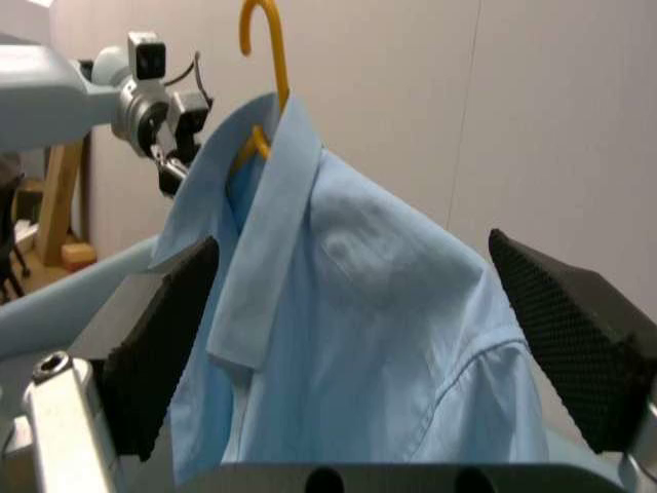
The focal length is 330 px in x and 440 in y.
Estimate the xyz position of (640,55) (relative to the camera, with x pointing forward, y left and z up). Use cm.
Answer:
(46.9, -44.6, 20.7)

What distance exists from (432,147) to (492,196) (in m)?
0.143

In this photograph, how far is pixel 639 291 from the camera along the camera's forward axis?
47.5cm

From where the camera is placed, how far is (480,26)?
61.2 centimetres

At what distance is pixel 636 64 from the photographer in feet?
1.545

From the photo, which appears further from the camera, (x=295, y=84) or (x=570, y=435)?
(x=295, y=84)

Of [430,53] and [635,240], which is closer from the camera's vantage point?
[635,240]

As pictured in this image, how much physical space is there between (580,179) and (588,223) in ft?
0.176

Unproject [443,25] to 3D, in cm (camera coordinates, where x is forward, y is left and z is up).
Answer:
(66.2, -23.7, 33.7)

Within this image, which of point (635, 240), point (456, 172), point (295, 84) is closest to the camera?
point (635, 240)

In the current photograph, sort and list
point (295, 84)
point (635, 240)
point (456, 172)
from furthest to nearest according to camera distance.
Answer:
point (295, 84) > point (456, 172) > point (635, 240)

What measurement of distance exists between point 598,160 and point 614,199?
0.162 ft

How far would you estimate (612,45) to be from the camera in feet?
1.601

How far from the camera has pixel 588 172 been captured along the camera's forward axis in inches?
20.22

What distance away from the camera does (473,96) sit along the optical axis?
0.628 meters

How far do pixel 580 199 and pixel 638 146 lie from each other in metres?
0.084

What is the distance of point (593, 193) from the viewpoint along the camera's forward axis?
50.9 cm

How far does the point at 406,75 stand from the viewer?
0.724 m

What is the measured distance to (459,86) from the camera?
64.4 cm

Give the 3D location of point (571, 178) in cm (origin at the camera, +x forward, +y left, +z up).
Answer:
(52.9, -39.4, 8.7)

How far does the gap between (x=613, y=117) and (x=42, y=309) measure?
5.041 ft

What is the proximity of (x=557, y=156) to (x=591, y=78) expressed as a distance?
0.308 feet
